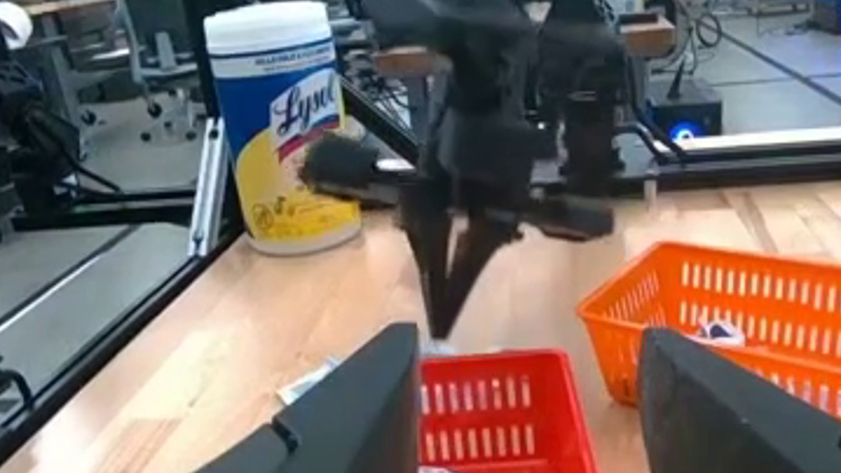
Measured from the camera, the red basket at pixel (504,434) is three hundred eighty millimetres away.
